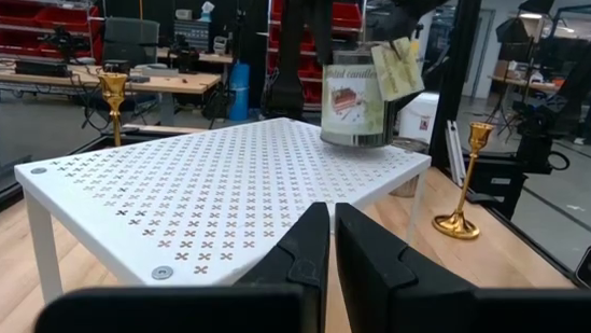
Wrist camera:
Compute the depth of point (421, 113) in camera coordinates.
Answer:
Approximately 77.4 cm
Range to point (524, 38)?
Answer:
Approximately 328.5 cm
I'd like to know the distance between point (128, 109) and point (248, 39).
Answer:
Approximately 135.3 cm
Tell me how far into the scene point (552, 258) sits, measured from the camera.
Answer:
Approximately 45.7 cm
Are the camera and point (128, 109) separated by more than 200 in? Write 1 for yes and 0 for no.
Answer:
0
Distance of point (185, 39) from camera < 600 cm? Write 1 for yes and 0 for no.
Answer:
1
